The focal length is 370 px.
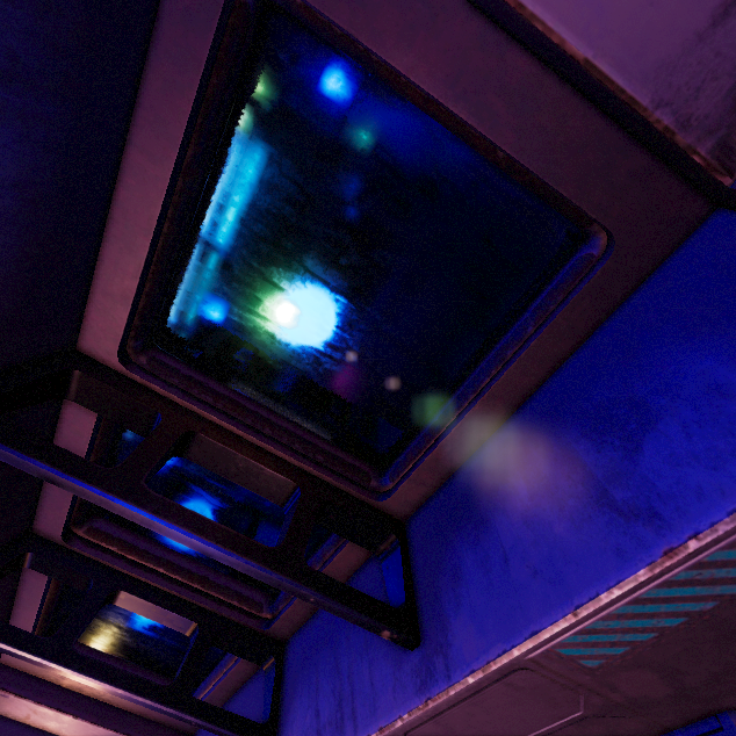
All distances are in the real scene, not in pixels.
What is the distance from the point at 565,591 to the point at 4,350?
166cm

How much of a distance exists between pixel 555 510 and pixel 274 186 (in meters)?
1.26

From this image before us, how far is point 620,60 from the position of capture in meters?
0.73

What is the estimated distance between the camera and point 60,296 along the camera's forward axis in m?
1.13

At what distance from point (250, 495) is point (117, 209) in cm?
130

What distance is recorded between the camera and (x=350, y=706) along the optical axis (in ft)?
4.57

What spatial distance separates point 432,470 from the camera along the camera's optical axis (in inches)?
54.7

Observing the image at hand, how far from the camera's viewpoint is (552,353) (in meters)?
1.14

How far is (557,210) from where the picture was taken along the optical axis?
42.3 inches

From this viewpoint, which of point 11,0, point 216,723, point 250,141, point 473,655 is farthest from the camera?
point 216,723

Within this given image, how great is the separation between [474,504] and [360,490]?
0.46 meters

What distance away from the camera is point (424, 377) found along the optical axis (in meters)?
1.42

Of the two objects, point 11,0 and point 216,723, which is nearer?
point 11,0

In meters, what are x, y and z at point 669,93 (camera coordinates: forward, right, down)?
(0.75, 0.61, -0.55)

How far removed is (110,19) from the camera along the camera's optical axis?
2.64 feet

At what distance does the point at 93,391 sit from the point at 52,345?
19cm

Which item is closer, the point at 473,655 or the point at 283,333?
the point at 473,655

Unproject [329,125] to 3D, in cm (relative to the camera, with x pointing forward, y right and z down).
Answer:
(109, -11, -71)

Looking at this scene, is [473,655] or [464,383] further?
[464,383]

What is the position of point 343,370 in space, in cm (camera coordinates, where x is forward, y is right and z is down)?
(144, -10, 1)

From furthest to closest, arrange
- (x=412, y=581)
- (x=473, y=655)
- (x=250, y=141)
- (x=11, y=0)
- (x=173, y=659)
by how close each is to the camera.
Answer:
(x=173, y=659)
(x=412, y=581)
(x=250, y=141)
(x=473, y=655)
(x=11, y=0)

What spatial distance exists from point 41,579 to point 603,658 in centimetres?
258

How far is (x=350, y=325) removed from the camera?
1.36 meters
